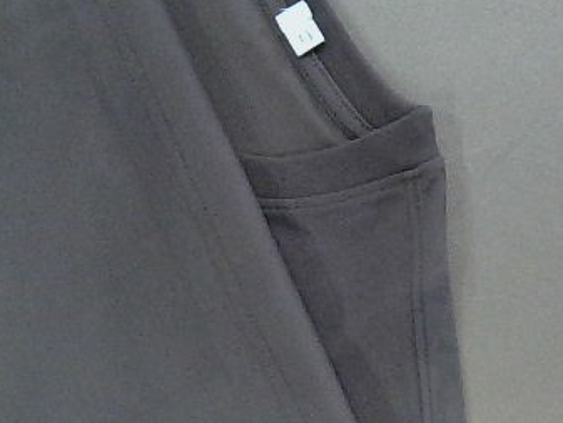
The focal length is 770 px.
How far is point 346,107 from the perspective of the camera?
0.29 m

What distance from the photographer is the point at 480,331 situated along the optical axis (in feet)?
0.89

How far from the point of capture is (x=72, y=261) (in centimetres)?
32.7

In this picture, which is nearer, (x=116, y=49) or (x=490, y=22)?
(x=490, y=22)

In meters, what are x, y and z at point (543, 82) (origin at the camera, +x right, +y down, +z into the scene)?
(0.093, -0.046, 0.269)

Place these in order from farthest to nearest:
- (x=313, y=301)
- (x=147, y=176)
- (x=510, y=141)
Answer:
1. (x=147, y=176)
2. (x=313, y=301)
3. (x=510, y=141)

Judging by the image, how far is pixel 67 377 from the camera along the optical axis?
32.1cm

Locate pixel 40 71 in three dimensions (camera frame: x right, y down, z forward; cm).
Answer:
(-10.2, -6.0, 34.0)

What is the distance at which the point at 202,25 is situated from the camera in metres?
0.31

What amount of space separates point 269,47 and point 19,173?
12.3 cm

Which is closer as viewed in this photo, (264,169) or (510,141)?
(510,141)

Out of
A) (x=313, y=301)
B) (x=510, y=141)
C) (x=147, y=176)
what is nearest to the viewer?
(x=510, y=141)

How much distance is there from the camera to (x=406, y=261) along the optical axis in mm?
281

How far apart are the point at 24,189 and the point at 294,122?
124 millimetres

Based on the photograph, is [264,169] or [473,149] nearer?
[473,149]

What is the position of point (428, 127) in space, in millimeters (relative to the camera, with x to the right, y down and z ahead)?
(54, -31, 281)

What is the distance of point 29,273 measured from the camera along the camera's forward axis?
33.3 cm

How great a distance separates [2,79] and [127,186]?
0.08m

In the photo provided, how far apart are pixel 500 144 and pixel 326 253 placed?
0.07m

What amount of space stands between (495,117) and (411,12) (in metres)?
0.05

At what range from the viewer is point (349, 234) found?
0.29m

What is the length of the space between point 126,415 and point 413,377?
0.12 metres

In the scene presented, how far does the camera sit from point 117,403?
311 mm
